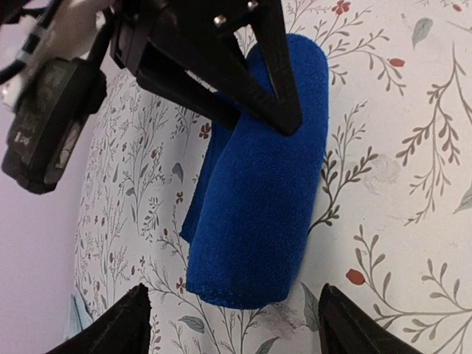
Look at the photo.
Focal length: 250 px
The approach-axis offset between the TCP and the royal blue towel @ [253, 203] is 3.3 cm.
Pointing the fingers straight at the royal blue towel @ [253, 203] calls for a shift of 0.8 cm to the right and 2.7 cm up.
